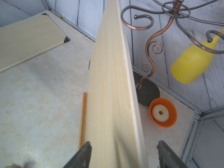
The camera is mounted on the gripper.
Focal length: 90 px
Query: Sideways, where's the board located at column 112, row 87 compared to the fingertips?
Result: 0.02 metres to the left
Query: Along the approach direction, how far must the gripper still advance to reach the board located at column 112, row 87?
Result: about 0.07 metres
